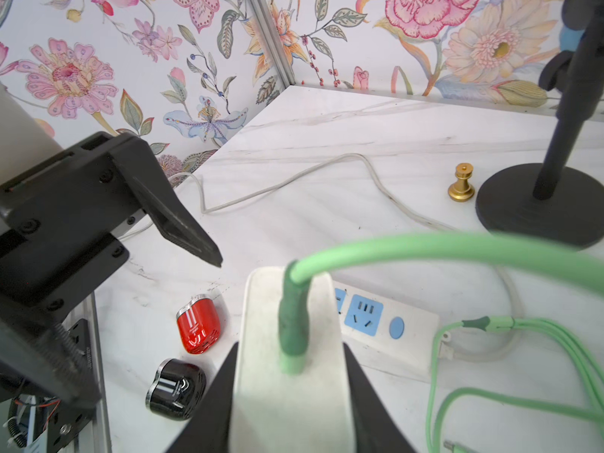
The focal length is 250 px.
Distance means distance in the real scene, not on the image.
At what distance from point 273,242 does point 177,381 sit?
0.216m

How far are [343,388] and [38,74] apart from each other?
0.723m

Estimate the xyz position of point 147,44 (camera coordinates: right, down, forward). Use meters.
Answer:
(-0.350, -0.385, 0.543)

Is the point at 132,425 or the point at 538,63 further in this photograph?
the point at 538,63

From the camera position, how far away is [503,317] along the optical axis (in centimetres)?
25.6

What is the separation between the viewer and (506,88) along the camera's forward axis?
1.339 feet

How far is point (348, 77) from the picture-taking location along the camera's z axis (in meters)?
0.612

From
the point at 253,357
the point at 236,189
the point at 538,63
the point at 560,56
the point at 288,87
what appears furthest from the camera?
the point at 288,87

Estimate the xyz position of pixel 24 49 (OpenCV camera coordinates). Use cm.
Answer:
(-51.7, -30.7, 43.4)

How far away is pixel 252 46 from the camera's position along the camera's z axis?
27.19 inches

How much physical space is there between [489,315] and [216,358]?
0.323m

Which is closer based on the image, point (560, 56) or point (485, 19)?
point (560, 56)

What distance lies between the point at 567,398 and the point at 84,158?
0.371 m

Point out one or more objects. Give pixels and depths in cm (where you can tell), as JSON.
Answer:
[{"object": "green cable", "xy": [485, 251]}, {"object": "blue socket", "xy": [366, 317], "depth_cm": 27.5}, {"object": "power strip", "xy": [414, 345], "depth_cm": 24.5}]

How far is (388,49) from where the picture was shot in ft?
1.629

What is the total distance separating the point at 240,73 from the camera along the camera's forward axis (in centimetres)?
70.1

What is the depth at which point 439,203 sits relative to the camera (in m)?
0.350

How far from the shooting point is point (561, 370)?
8.88 inches
